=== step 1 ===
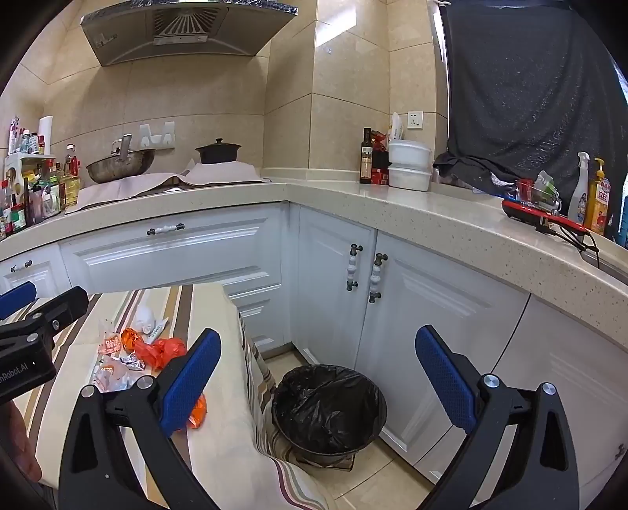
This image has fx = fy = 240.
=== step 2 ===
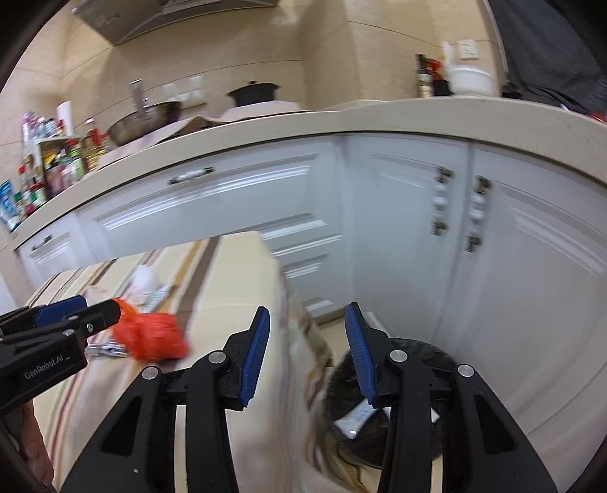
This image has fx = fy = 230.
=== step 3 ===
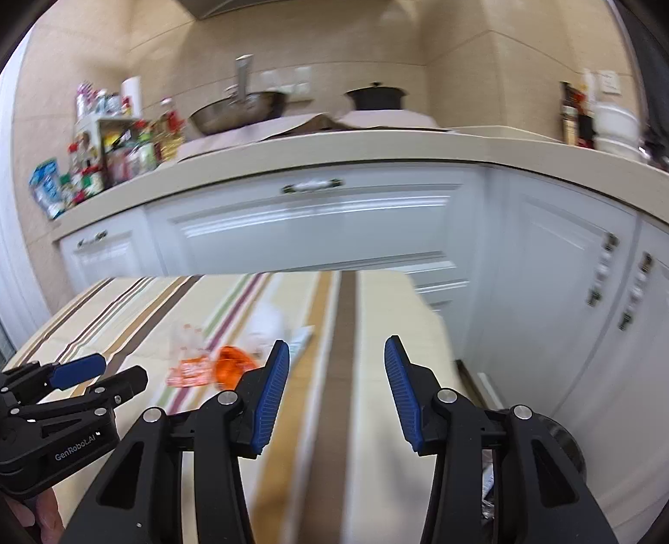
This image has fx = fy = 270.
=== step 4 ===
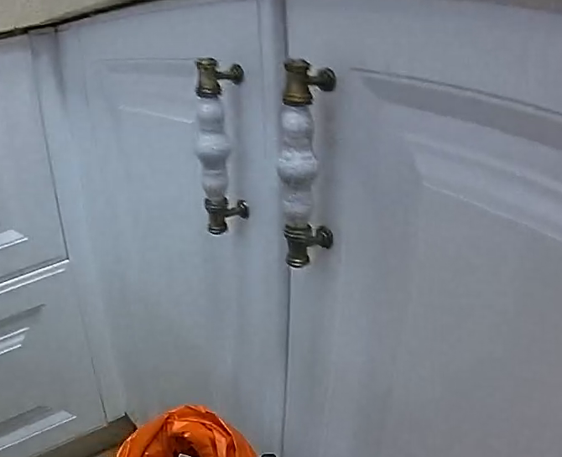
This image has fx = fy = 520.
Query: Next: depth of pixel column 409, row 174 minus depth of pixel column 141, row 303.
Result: about -34.3 cm
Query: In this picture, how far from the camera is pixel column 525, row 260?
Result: about 21.1 cm
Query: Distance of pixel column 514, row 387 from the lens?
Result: about 22.5 cm
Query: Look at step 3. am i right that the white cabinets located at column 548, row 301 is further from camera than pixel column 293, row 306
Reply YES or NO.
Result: YES
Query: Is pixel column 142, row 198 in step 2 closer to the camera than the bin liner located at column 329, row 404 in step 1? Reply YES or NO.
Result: YES
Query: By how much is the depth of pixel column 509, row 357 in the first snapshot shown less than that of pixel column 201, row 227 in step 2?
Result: 29.2 cm
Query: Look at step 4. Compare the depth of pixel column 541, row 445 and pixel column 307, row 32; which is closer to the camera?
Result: pixel column 541, row 445
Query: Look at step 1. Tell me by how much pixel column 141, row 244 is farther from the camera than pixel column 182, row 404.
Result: about 51.9 cm
